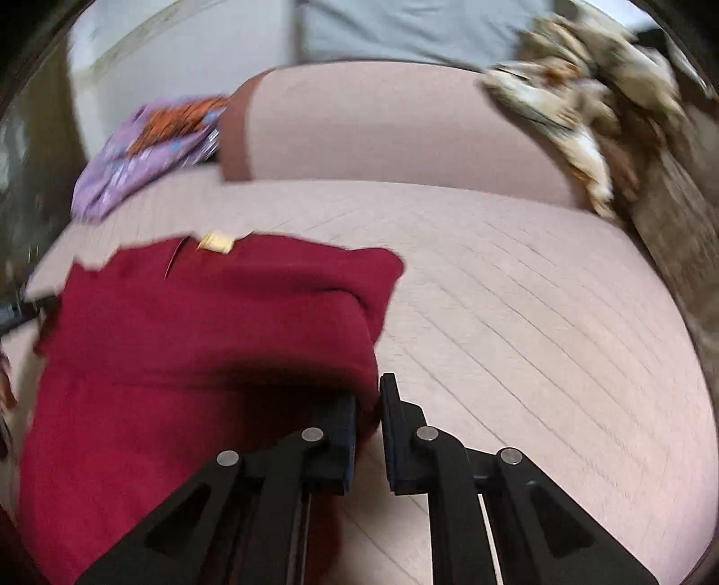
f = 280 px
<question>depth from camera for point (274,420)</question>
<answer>About 0.14 m from the camera.</answer>
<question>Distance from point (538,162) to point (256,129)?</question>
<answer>Just about 0.49 m.</answer>
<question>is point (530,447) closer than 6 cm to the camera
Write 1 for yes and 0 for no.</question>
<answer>0</answer>
